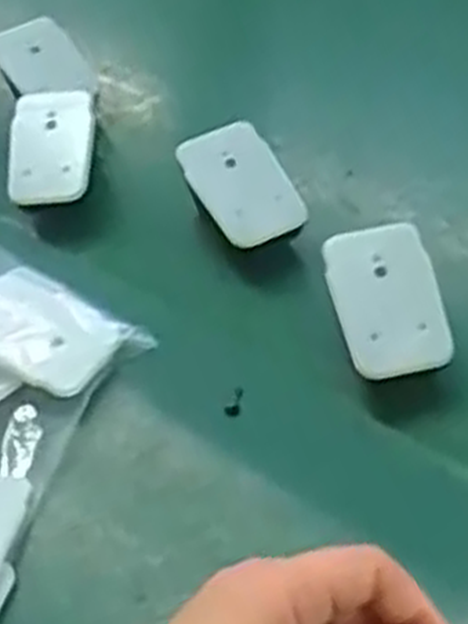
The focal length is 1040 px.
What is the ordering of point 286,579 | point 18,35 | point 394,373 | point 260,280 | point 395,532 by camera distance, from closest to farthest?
point 286,579 → point 395,532 → point 394,373 → point 260,280 → point 18,35

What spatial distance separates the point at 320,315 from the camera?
0.47 m

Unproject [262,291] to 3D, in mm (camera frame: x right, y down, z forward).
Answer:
(14, -9, 495)

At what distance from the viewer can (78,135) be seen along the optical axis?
528mm

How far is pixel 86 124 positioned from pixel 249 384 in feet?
0.57

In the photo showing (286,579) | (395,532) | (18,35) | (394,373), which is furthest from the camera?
(18,35)

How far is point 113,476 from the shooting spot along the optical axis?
16.36 inches

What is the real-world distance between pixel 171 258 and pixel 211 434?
0.13 meters

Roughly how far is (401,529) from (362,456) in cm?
3.8

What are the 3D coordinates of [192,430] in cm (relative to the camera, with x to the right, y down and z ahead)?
(-1.7, 4.9, 42.9)

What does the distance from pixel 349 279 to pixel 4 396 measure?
0.510ft

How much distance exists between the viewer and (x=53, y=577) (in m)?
0.39

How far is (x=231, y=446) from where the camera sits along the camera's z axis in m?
0.42

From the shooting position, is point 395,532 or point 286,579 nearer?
point 286,579

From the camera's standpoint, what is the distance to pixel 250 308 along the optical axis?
19.25 inches

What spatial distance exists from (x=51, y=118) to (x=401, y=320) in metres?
0.22

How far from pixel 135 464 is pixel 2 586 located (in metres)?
0.07

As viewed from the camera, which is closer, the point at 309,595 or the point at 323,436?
the point at 309,595

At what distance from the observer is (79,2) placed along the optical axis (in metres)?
0.94

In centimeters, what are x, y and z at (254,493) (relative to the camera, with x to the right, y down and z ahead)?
(0.8, 7.1, 40.4)

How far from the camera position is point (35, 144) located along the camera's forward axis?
53.9cm

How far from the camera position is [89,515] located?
16.05 inches

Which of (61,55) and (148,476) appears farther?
(61,55)
